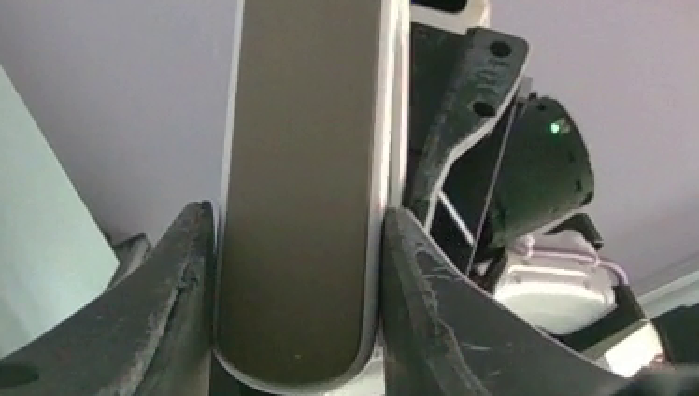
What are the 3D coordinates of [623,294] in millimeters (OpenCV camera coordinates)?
(190, 66, 575)

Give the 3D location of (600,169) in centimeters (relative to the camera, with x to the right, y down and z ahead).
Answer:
(26.2, -3.2, 85.0)

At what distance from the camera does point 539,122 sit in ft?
1.197

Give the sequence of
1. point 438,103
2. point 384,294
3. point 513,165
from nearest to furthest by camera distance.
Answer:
point 384,294
point 438,103
point 513,165

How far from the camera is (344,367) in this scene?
129 mm

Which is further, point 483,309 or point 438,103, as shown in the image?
point 438,103

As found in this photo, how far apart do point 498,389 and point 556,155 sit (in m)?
0.307

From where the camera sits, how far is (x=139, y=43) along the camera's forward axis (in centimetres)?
77.6

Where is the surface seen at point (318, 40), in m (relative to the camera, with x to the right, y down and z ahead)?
(-0.005, -0.026, 0.130)

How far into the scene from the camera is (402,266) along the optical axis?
0.366ft

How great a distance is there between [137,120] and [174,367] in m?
0.747

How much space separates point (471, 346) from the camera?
0.083 metres

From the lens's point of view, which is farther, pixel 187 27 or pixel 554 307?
pixel 187 27

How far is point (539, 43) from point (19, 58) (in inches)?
20.36

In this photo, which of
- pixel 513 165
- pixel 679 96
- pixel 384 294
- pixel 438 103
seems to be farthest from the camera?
pixel 679 96

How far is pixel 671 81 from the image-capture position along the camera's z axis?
825 mm

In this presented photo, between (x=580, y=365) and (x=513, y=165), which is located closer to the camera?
(x=580, y=365)

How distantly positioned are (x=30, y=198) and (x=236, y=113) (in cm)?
57.5

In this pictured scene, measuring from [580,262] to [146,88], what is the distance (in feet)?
1.495

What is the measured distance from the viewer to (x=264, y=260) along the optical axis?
0.426 feet

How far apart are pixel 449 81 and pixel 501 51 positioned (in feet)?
0.088

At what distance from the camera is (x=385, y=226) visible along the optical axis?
0.130m

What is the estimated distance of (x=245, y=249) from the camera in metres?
0.130
